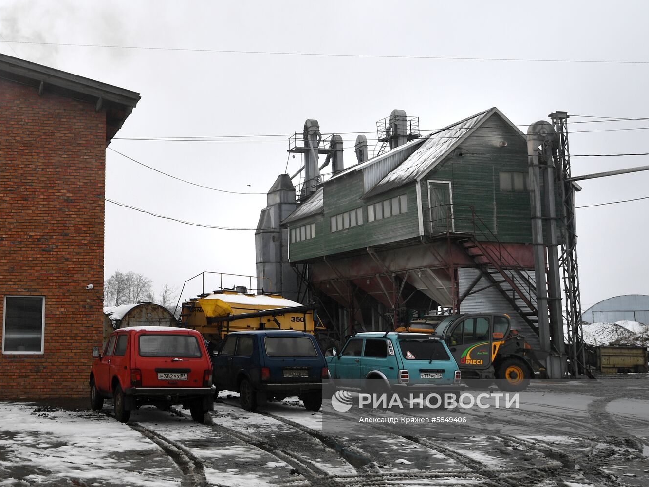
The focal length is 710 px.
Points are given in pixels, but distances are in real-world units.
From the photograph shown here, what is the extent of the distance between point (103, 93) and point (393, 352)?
9.19 m

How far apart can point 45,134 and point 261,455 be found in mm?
10882

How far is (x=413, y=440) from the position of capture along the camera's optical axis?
10681mm

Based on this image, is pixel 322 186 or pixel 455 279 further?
pixel 322 186

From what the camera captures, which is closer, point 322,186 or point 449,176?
point 449,176

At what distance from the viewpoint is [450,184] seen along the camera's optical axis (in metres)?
30.3

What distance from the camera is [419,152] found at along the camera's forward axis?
34539 mm

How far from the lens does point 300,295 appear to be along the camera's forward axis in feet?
146

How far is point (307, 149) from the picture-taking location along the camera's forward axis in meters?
50.6

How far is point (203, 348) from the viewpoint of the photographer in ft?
43.1

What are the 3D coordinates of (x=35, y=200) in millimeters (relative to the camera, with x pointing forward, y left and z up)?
(16488, 6690, 999)

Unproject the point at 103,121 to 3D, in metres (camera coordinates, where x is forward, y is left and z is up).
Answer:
(17.37, 5.39, 2.98)

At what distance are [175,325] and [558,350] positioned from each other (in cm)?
1490

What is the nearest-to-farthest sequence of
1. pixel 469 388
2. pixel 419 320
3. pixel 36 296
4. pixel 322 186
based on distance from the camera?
pixel 36 296, pixel 469 388, pixel 419 320, pixel 322 186

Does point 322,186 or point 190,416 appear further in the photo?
point 322,186

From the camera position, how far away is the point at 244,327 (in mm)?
22998

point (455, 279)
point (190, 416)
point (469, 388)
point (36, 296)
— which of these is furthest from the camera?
point (455, 279)

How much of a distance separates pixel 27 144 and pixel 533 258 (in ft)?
71.6

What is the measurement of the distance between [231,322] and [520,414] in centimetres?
1120

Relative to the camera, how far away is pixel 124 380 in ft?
40.5

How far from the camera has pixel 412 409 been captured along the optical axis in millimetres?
15061

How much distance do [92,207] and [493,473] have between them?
11906mm

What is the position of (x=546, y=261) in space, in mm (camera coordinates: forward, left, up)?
(29983, -9372, -772)
